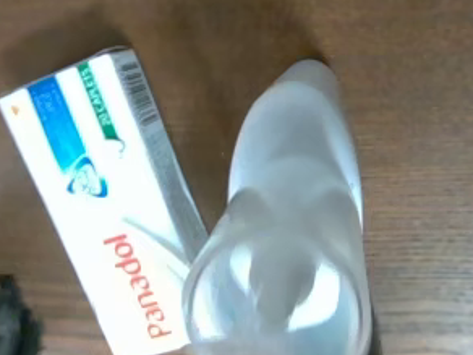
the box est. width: 54 mm
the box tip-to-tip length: 119 mm
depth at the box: 201 mm
